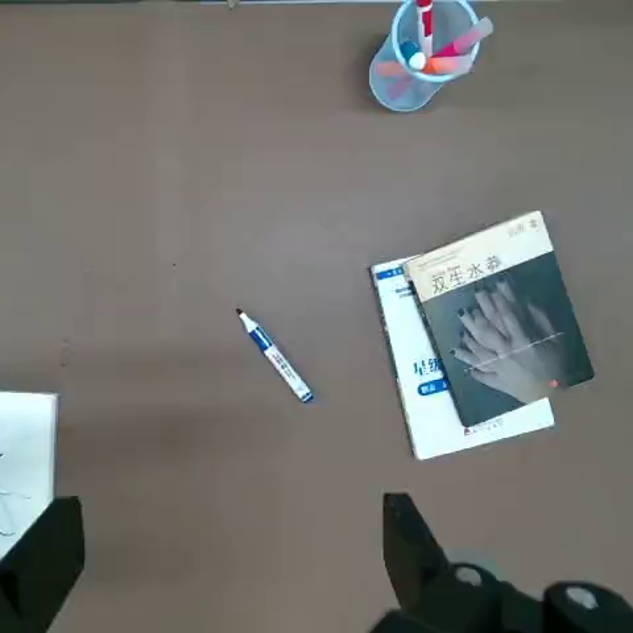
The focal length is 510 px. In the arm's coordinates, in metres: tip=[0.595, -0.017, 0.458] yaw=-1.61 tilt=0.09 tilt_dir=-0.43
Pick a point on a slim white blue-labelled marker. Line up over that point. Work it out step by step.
Slim white blue-labelled marker: pixel (261, 339)
Where the gripper would land: (246, 354)
Error right in the picture: about 0.017 m
Error up in the picture: about 0.018 m
Picture right, in the arm's axes = (cos(yaw), sin(yaw)) = (cos(-1.61), sin(-1.61)) = (-0.039, -0.999)
Picture up, in the arm's axes = (-sin(yaw), cos(yaw)) = (0.999, -0.039)
Move = error right * picture right + error up * picture up = 0.017 * (-0.039, -0.999) + 0.018 * (0.999, -0.039) = (0.017, -0.018) m
Goal = tip + move = (0.595, -0.017) + (0.017, -0.018) = (0.612, -0.035) m
Distance to move = sqrt(0.017^2 + (-0.018)^2) = 0.025 m
Lined up already (within 0.02 m)? 0.025 >= 0.02, so no
